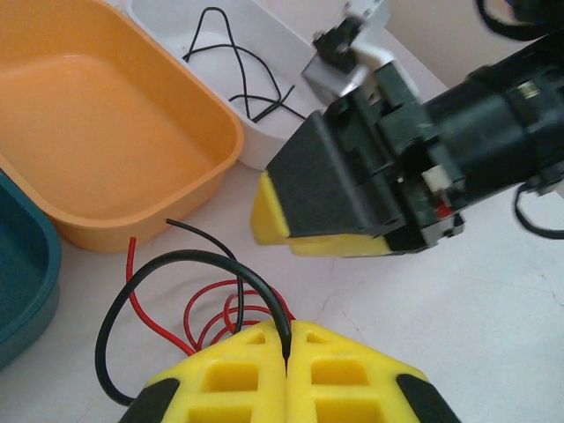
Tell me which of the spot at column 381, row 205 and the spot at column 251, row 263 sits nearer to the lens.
the spot at column 381, row 205
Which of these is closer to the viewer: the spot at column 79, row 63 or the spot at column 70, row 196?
the spot at column 70, row 196
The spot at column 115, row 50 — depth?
about 347 mm
